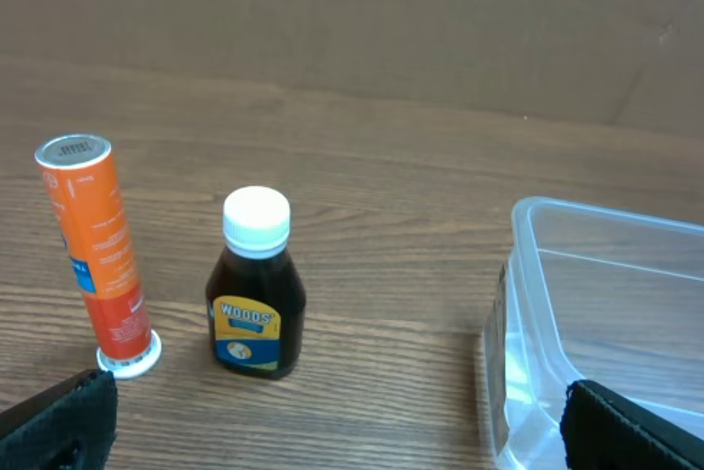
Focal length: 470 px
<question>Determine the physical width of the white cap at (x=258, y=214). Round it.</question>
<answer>Just about 3 centimeters.</answer>
